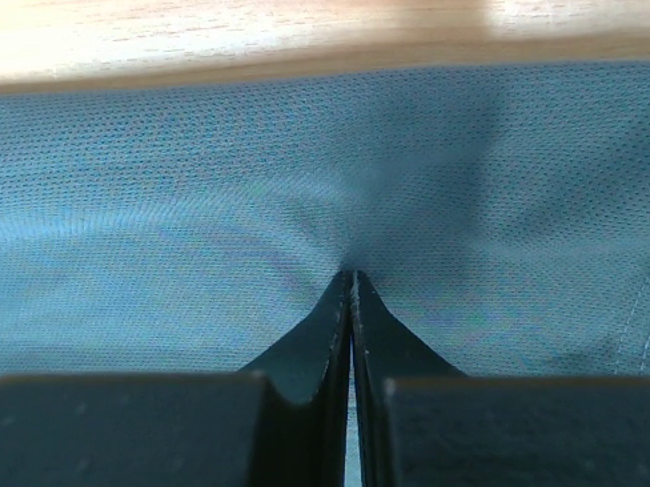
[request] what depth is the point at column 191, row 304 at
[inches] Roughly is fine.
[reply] 6 inches
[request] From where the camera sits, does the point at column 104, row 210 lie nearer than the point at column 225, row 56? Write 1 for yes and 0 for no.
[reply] 0
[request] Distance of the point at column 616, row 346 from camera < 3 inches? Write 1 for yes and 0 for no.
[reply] 0
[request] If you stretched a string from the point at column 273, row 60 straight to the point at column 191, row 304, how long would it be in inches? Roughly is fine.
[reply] 3 inches
